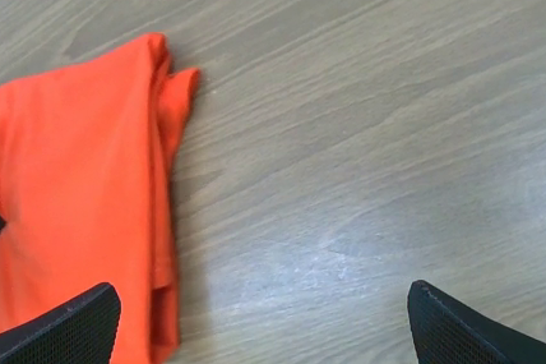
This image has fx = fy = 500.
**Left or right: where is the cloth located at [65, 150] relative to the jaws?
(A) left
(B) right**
A

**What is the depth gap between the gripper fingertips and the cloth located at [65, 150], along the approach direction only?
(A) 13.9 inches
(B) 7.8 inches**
B

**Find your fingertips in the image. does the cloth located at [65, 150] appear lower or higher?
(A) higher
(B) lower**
A

